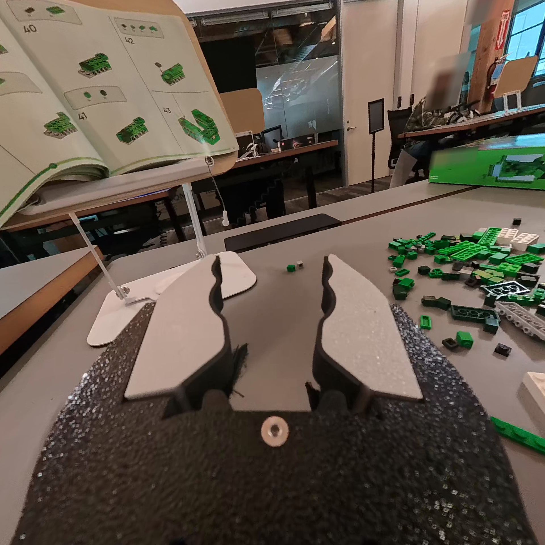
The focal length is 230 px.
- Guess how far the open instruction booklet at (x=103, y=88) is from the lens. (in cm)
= 25
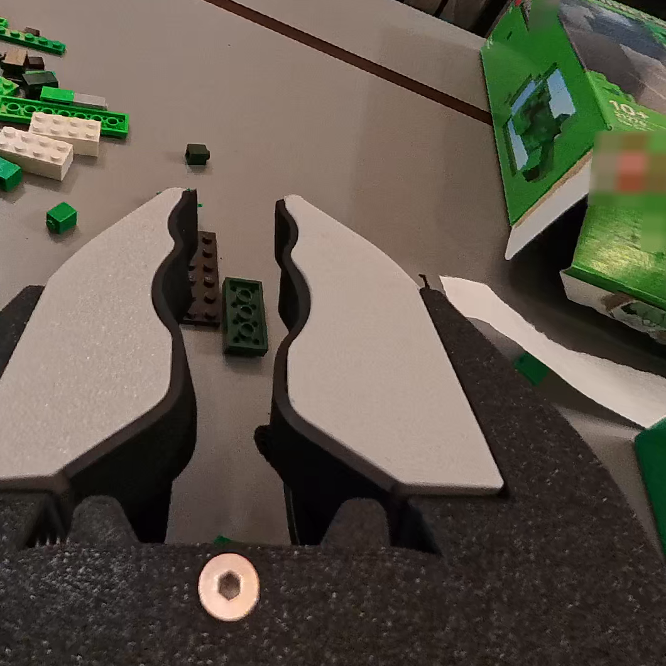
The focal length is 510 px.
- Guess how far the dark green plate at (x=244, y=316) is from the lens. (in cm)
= 20
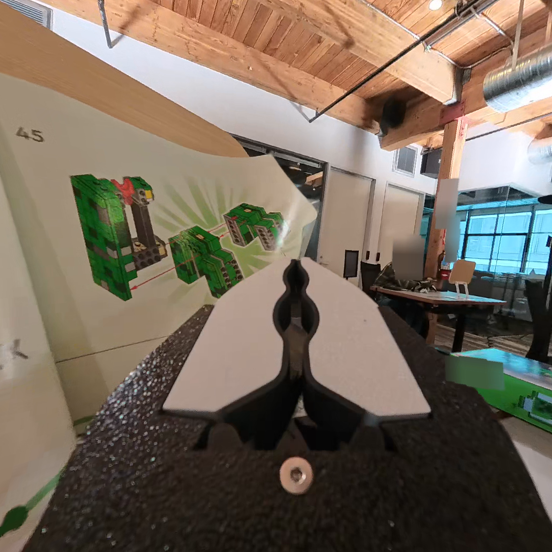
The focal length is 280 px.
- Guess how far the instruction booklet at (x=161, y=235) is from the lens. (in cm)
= 19
